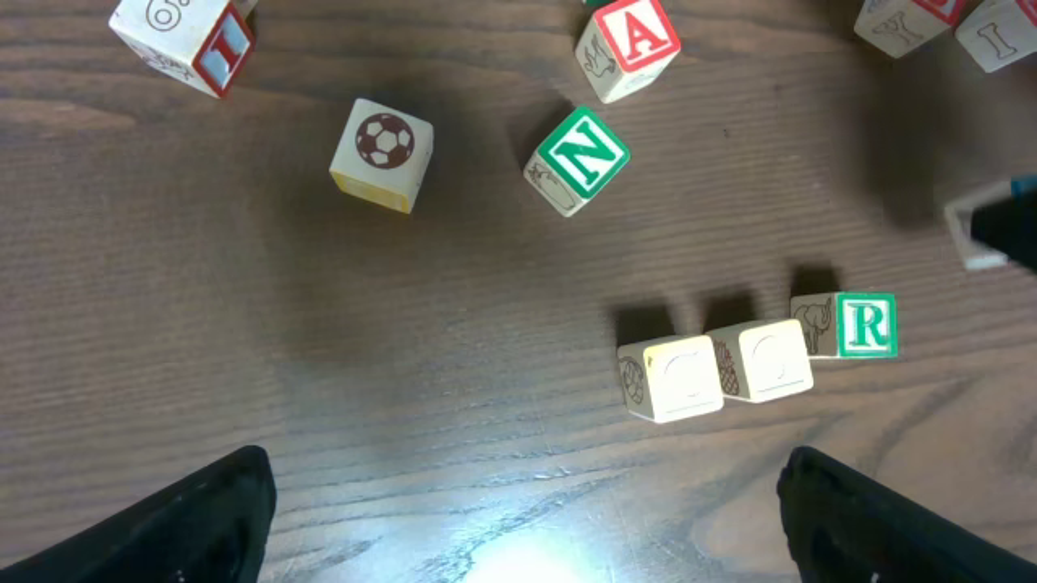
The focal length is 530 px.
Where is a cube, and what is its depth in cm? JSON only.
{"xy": [580, 156], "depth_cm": 20.7}
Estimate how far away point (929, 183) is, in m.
0.271
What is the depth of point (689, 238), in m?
0.245
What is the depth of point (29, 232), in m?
0.198
